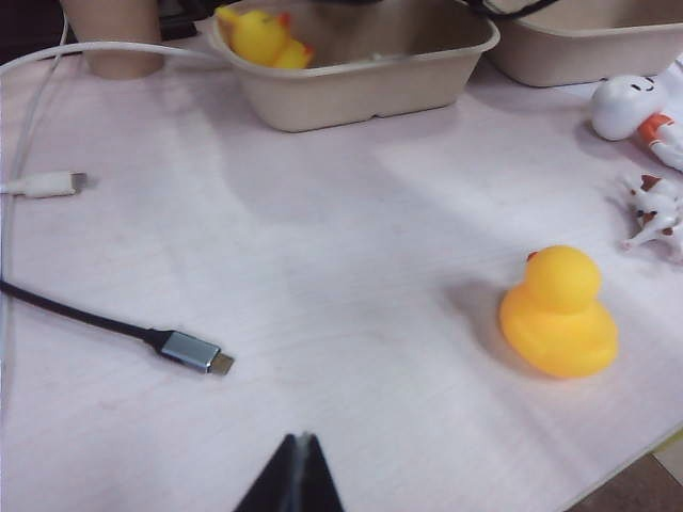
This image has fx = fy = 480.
Input: Please compare the duck at (265, 37) and the spot at (658, 296) and say which is nearer to the camera.
1) the duck at (265, 37)
2) the spot at (658, 296)
Output: 2)
Input: Please compare the spot at (494, 373) and the box at (352, 101) and say which is nearer to the camera.
1) the box at (352, 101)
2) the spot at (494, 373)
Output: 2)
Input: Please compare the spot at (608, 192) and the spot at (179, 97) and say which is nearer to the camera.
1) the spot at (608, 192)
2) the spot at (179, 97)
Output: 1)
Input: Please compare the spot at (652, 136) and the spot at (487, 383) and say which is nearer to the camera.
1) the spot at (487, 383)
2) the spot at (652, 136)
Output: 1)
Input: Check: the spot at (561, 77) nearer than 80 cm to camera?
1) Yes
2) No
Output: 1)
